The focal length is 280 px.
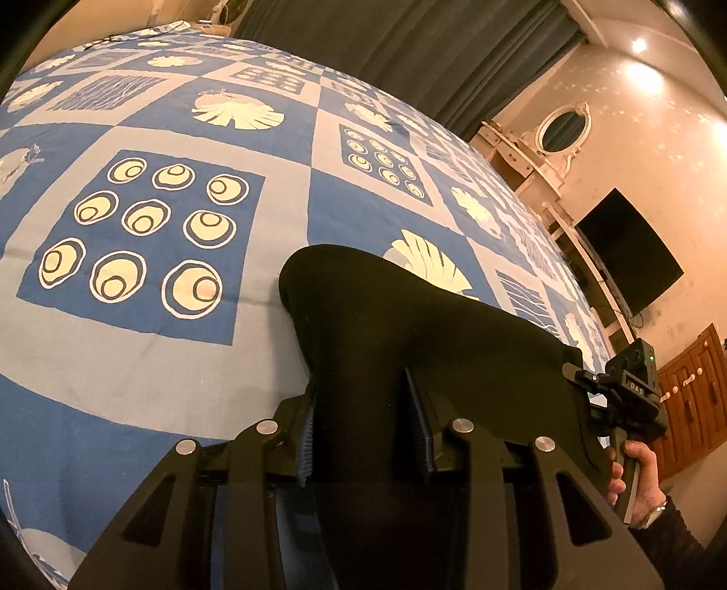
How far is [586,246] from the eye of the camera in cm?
154.8

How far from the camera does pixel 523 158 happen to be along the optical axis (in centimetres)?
192.1

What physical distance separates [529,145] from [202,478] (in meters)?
3.29

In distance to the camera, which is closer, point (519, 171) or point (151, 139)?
point (151, 139)

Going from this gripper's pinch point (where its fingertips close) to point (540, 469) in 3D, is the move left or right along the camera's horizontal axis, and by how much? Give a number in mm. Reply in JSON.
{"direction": "right", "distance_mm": 45}

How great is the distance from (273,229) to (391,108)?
902 millimetres

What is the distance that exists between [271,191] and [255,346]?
0.14 meters

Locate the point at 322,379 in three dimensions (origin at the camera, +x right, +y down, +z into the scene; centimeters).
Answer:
(-1.6, 3.0, 10.4)

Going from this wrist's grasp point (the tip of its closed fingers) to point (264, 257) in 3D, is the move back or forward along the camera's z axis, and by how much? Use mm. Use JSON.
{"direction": "forward", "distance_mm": 33}

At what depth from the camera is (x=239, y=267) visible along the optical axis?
0.490 feet

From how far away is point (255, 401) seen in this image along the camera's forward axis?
11.3 centimetres

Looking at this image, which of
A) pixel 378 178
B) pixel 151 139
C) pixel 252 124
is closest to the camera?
pixel 151 139

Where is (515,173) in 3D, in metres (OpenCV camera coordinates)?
(1.371, -1.177, 2.063)

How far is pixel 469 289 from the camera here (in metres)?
0.28

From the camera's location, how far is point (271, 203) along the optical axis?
0.20 meters

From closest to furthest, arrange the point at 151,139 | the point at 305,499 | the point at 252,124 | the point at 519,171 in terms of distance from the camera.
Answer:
the point at 305,499 → the point at 151,139 → the point at 252,124 → the point at 519,171

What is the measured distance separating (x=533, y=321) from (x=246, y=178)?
38.5 cm

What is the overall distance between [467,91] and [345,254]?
324.0 cm

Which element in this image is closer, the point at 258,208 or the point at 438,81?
the point at 258,208

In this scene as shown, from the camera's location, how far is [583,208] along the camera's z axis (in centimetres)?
174.3

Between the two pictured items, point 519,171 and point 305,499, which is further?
point 519,171

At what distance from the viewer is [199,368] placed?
4.21 inches

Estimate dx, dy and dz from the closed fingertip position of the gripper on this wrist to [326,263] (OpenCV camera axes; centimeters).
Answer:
(-1.8, -5.4, 0.2)

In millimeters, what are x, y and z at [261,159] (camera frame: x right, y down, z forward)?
(-97, -136, 225)

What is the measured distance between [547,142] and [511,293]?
3013mm

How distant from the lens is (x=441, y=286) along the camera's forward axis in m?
0.25

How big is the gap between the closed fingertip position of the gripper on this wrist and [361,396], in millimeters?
31
